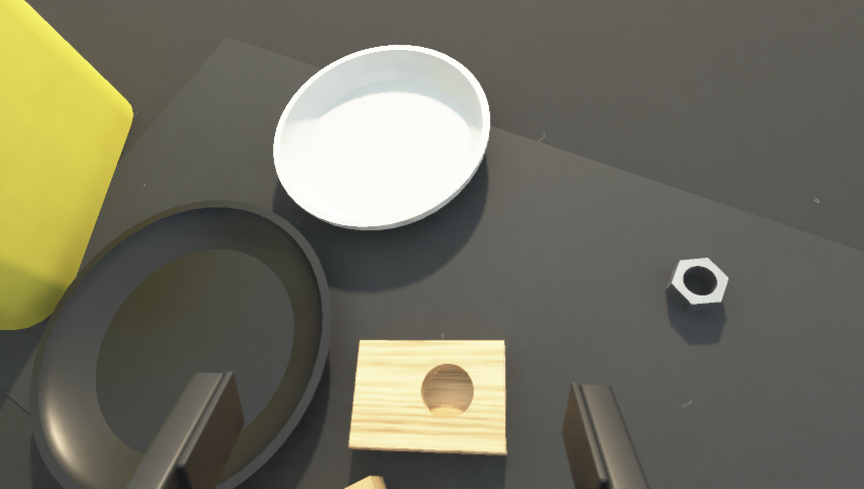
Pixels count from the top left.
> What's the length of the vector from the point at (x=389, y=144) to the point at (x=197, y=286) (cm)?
12
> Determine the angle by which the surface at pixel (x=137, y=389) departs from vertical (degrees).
90
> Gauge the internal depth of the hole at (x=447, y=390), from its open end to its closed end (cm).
1
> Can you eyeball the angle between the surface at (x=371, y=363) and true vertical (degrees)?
90
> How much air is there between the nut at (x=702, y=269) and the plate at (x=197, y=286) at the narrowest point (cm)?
14
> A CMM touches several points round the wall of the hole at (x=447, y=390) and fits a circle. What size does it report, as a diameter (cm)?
2
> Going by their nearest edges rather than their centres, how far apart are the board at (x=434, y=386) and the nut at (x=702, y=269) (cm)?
7
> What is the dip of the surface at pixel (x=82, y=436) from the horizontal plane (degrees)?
30
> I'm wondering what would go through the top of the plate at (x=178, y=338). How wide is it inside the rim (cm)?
13
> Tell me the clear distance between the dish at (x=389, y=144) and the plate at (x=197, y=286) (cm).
1
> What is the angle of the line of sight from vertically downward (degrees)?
27
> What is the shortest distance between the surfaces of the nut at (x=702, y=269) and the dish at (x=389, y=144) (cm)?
10
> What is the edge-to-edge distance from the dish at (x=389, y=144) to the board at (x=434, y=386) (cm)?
5
